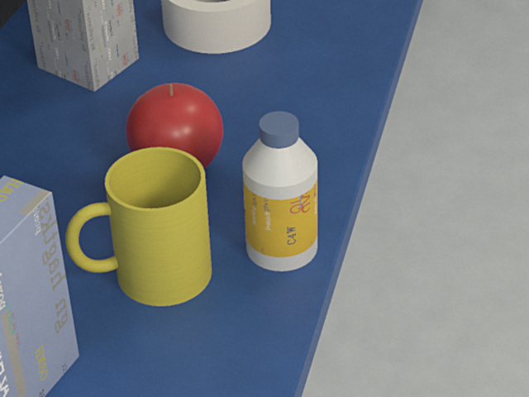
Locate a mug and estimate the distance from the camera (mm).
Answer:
(152, 238), 1026 mm

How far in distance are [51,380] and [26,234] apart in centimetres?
14.3

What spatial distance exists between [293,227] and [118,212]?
0.462 ft

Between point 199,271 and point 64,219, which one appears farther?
point 64,219

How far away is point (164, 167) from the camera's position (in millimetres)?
1075

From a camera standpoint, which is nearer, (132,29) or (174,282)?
(174,282)

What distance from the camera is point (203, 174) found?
1.040 meters

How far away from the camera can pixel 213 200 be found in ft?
3.832

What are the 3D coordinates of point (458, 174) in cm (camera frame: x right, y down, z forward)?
(35.4, -4.3, 249.3)

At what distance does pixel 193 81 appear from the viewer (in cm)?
130.1

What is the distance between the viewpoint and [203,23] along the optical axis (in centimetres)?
131.5

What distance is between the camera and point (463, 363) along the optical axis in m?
2.142

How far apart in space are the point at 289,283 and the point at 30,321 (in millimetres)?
228

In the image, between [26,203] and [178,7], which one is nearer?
[26,203]

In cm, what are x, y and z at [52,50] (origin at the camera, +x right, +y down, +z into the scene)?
(-20.1, -14.0, 129.5)

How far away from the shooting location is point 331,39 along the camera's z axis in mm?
1350

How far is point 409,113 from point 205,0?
128.2 cm

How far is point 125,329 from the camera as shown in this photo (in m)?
1.054
